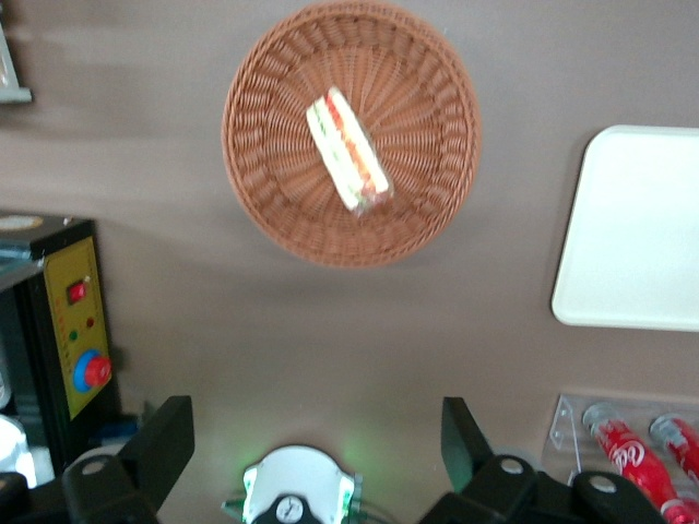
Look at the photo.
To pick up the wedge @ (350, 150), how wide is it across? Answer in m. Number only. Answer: 0.054
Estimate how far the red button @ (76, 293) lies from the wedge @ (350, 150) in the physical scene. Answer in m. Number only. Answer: 0.411
